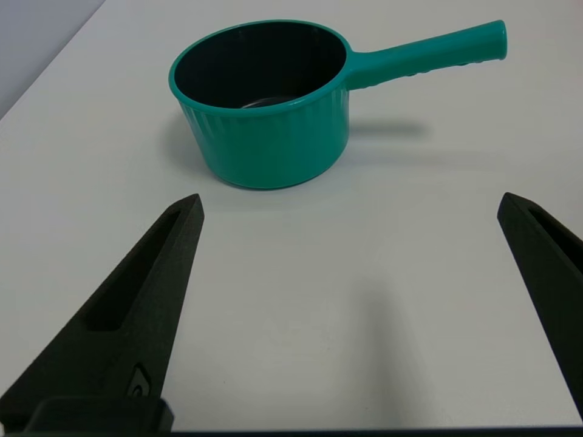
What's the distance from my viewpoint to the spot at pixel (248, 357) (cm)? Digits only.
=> 18.3
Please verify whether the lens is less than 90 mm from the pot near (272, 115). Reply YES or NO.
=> NO
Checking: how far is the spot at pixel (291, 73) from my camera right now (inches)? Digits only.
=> 11.9
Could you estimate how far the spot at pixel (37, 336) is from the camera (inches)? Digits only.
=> 8.2
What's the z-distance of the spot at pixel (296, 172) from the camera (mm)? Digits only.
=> 246
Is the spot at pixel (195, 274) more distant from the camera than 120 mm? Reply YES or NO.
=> YES
